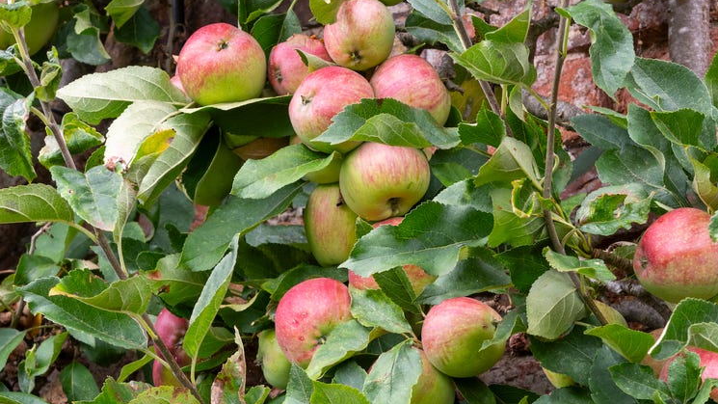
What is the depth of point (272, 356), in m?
1.708
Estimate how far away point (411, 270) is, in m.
1.639
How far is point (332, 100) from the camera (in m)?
1.674
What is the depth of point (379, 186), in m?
1.662
